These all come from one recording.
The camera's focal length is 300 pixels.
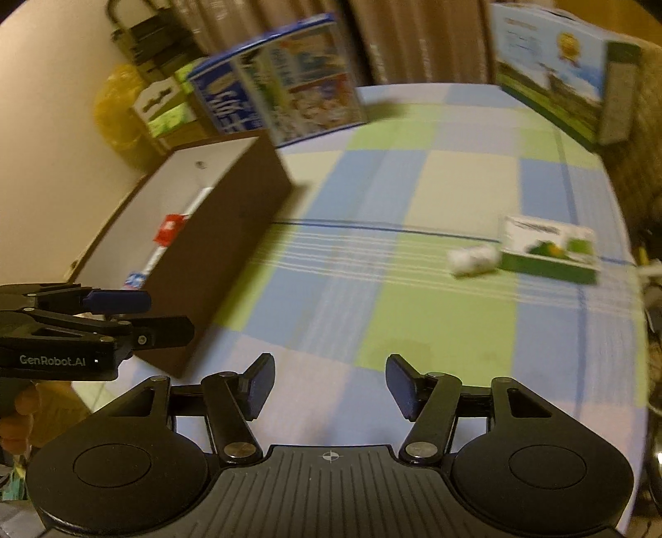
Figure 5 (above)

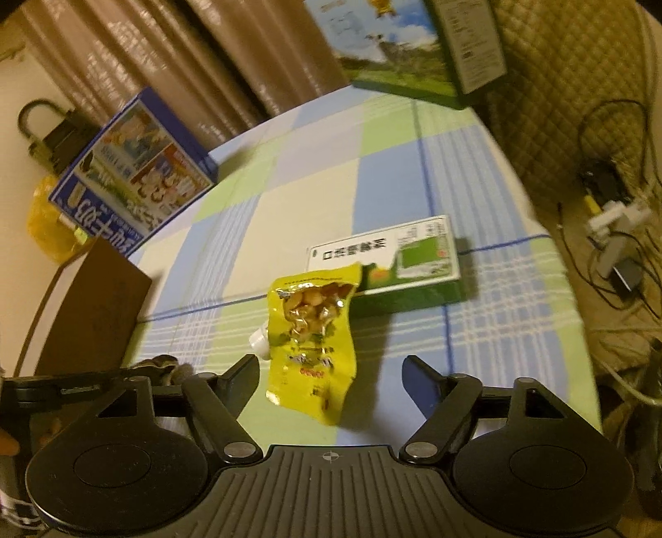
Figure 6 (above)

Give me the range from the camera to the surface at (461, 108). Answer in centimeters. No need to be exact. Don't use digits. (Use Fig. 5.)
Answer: Forty-eight centimetres
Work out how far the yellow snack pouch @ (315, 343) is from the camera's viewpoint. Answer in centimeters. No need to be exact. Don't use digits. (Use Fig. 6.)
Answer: Twenty-one centimetres
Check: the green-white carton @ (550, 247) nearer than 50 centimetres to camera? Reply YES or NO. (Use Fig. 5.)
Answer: YES
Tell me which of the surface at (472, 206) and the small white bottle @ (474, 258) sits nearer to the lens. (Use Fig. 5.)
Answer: The small white bottle @ (474, 258)
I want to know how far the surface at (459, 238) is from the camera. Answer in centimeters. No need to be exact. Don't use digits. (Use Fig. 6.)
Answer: Twenty-three centimetres
